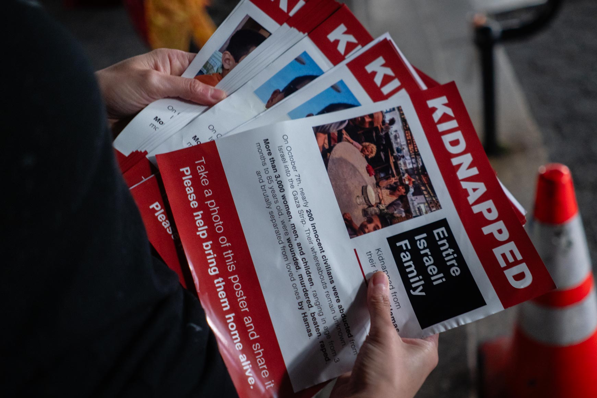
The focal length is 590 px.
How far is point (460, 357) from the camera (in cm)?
152.6
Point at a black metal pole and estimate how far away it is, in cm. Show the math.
Location: (489, 85)
Edge pixels: (486, 23), (493, 155)
Size in the image = √((493 - 486)² + (155 - 23)²) = 132 px
Physical size ≈ 45.0 cm
Depth = focal length × physical size / size in the image = 590 × 45.0 / 132 = 201.1 cm
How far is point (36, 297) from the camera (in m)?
0.58
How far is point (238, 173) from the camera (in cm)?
82.5
